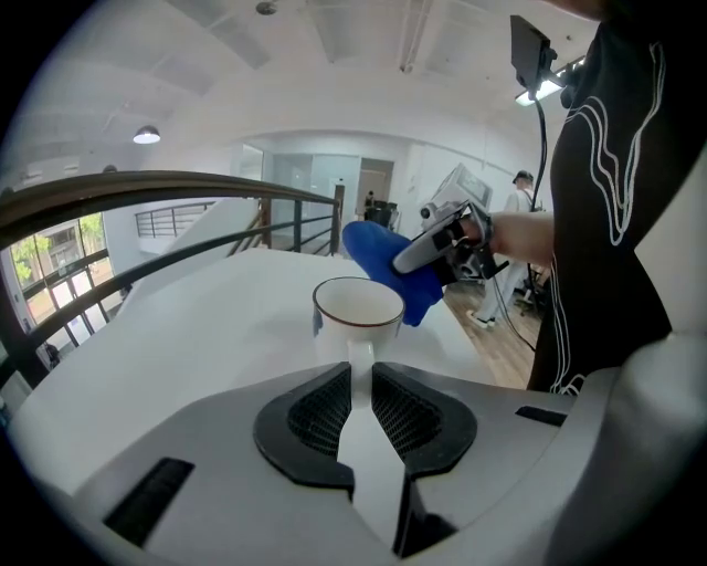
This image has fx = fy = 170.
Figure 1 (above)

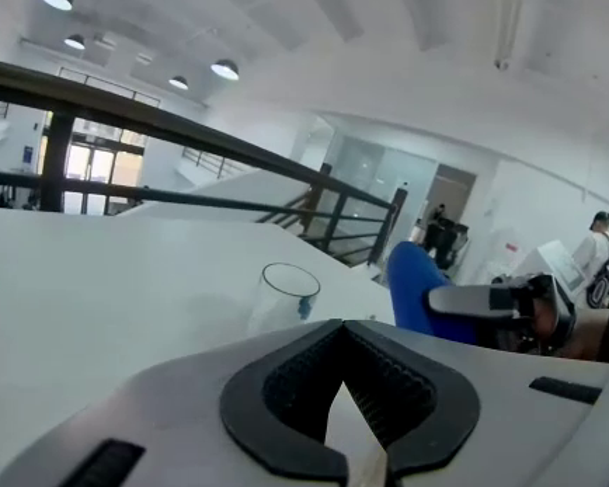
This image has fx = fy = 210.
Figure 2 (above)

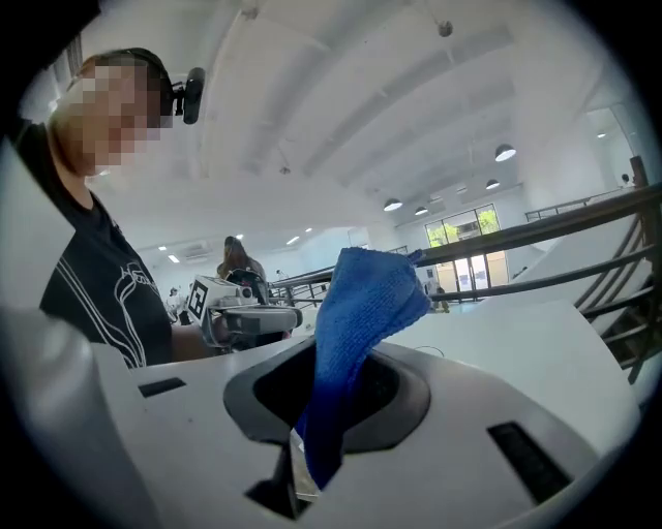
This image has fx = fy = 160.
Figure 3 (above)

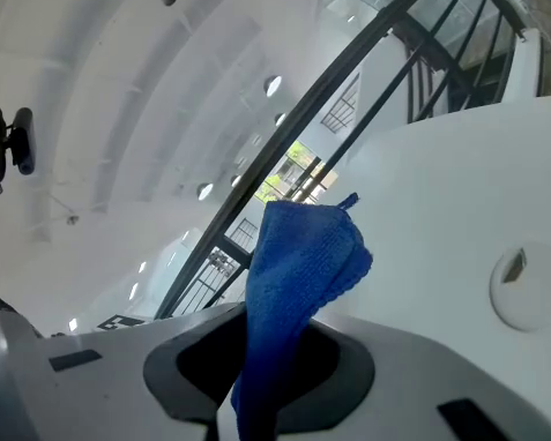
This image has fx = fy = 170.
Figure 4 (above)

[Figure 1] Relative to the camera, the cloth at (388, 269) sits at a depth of 0.195 metres.
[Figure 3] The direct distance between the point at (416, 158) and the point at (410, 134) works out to 1.047 metres.
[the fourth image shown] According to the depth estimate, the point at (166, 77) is 2.478 metres from the camera.
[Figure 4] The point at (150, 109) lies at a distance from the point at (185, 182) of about 2.913 metres.
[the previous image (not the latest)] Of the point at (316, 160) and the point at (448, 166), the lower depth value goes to the point at (316, 160).
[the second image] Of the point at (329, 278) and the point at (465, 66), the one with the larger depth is the point at (465, 66).
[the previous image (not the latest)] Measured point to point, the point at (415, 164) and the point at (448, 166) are 1.439 metres apart.
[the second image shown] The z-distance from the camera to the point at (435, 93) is 2.259 metres.
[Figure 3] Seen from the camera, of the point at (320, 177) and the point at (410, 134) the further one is the point at (320, 177).
